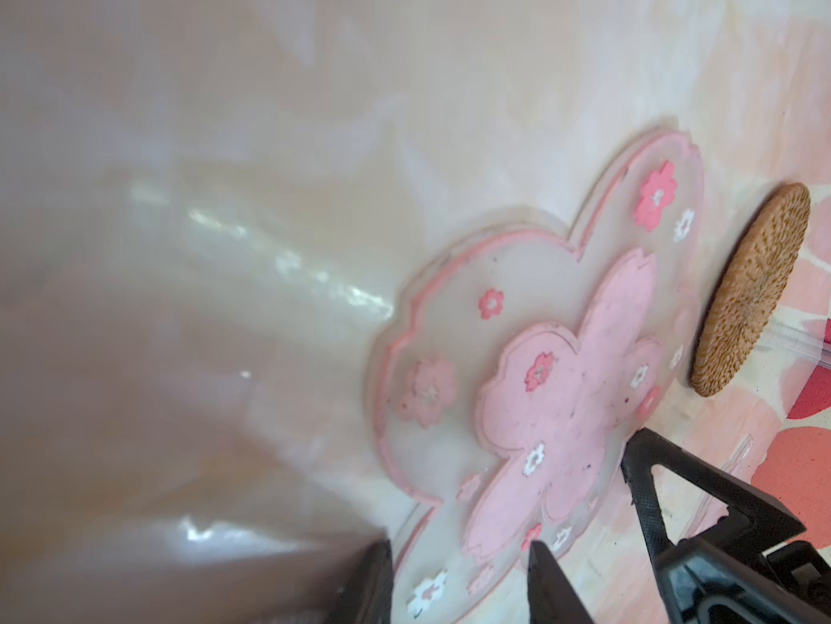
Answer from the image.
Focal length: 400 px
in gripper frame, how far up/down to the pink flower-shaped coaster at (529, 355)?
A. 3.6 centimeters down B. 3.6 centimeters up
B. 3.6 centimeters up
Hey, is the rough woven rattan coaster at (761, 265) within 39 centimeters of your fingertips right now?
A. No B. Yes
B. Yes
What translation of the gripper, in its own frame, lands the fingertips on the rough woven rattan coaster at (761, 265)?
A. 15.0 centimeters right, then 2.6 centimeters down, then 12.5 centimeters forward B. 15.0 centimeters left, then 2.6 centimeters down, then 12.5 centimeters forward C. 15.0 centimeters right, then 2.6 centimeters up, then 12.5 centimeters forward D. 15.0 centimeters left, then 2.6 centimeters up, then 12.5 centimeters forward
C. 15.0 centimeters right, then 2.6 centimeters up, then 12.5 centimeters forward
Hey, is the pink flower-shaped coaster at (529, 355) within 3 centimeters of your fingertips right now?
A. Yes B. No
B. No
